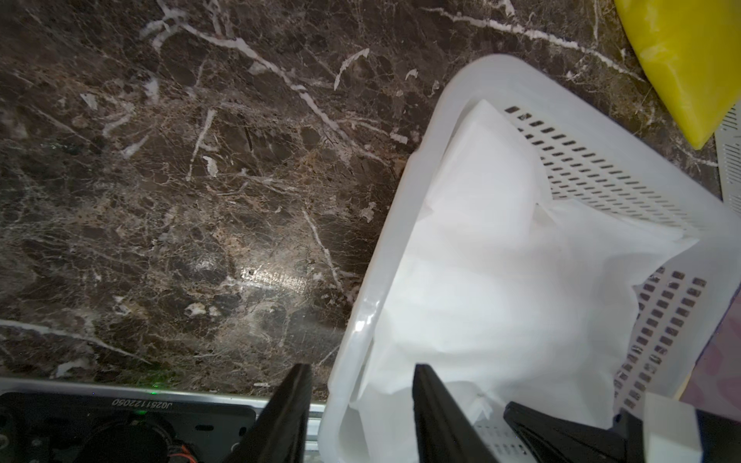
Query: How big is the gap between the gripper tips and the raincoat located at [501, 289] (cm)? Answer in JSON.
Result: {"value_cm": 22.3}
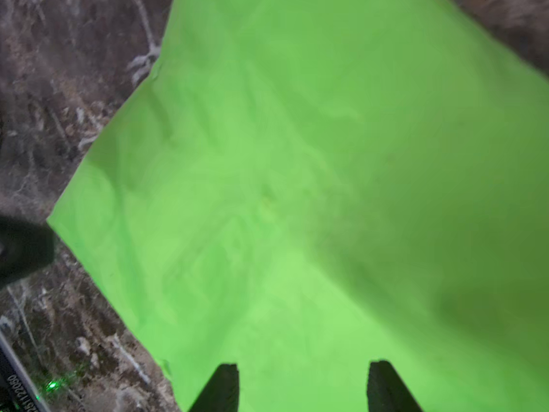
Query: How big is the gap between the gripper tips and the green raincoat (cm)? Answer in JSON.
Result: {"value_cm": 8.1}
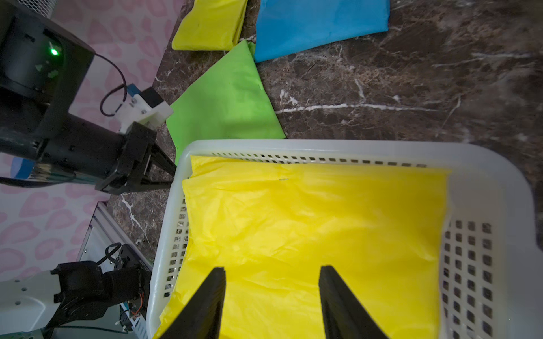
Query: How big is the gap between the gripper tips and the basket located at [323, 145] (cm)? Answer in JSON.
Result: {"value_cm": 12.8}
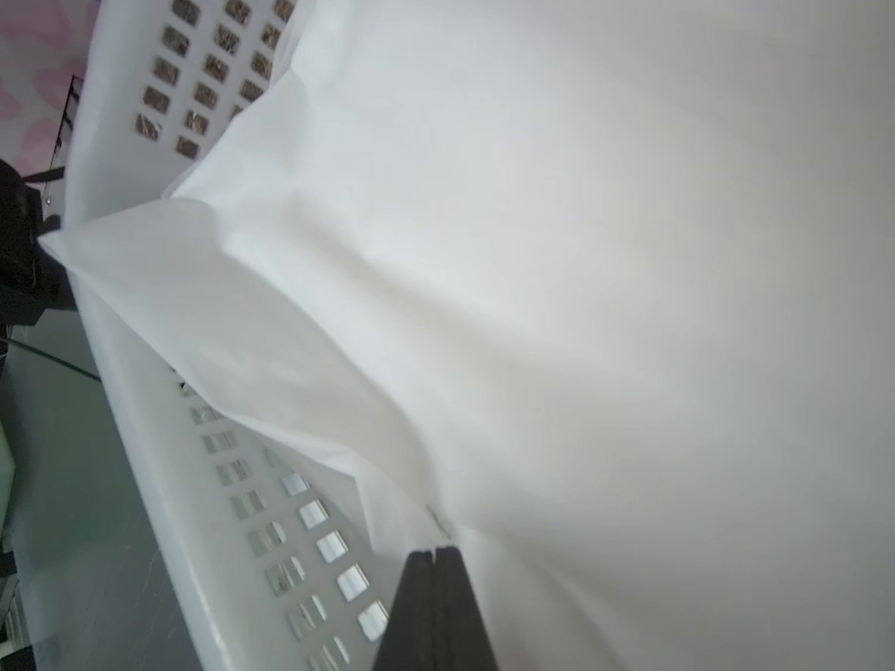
Query: How big is the gap between the gripper tips and the raincoat located at [539, 300] (cm)? Answer in JSON.
Result: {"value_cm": 7.5}
